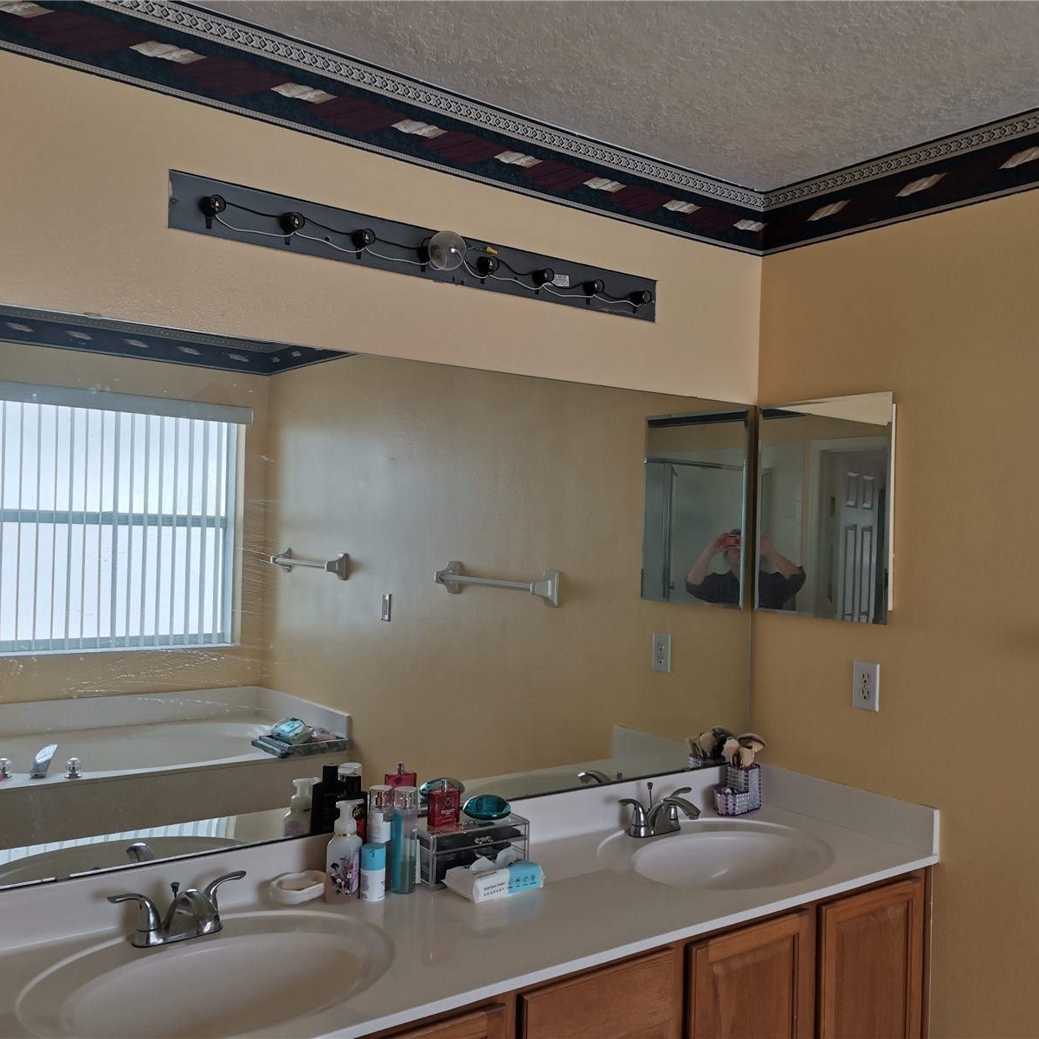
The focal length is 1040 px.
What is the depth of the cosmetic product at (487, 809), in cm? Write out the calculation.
Edge pixels: (462, 810), (510, 805)
True span ≈ 10.2 cm
Span in pixels = √((510 - 462)² + (810 - 805)²) = 48 px
Distance from the camera = focal length × true span / span in pixels = 1040 × 10.2 / 48 = 221.0 cm
